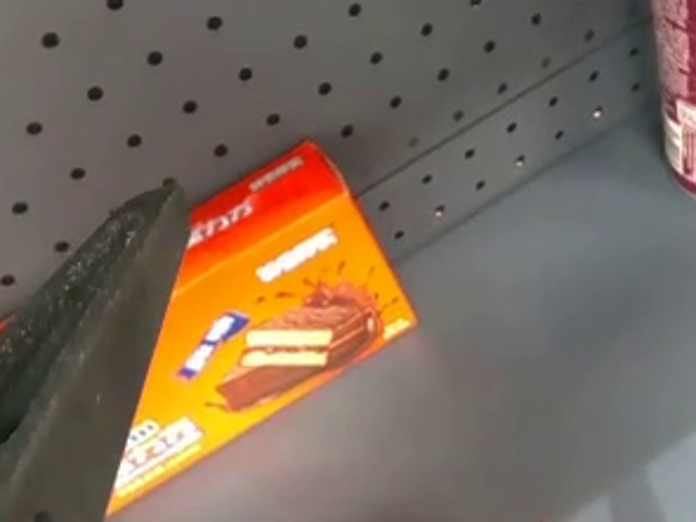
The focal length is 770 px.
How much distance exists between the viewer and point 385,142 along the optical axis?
1.162ft

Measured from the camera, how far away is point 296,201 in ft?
1.03

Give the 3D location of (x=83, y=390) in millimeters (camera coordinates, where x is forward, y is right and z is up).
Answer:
(95, -31, -15)

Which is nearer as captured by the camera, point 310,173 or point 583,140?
point 310,173

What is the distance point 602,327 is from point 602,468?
2.67 inches

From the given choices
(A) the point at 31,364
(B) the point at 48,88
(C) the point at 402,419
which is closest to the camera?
(A) the point at 31,364

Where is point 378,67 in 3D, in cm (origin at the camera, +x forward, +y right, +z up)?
(32.8, 1.5, 8.2)

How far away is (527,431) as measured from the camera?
329mm

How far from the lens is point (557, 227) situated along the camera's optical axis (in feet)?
1.26

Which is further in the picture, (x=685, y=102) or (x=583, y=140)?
(x=583, y=140)

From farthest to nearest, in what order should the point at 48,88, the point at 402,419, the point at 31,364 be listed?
the point at 402,419 > the point at 48,88 > the point at 31,364

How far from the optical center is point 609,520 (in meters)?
0.29

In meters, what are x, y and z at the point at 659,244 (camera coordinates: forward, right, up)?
(0.359, 0.151, 0.008)

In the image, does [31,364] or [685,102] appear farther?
[685,102]

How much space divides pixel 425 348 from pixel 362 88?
0.13m

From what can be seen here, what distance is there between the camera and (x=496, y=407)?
13.39 inches

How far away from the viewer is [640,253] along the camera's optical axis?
0.36m

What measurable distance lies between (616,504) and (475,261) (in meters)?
0.14

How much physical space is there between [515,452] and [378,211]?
0.13 m

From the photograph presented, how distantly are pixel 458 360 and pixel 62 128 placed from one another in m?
0.20

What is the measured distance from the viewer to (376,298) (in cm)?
35.4

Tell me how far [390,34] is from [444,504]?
19.7 cm

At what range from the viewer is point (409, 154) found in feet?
1.20
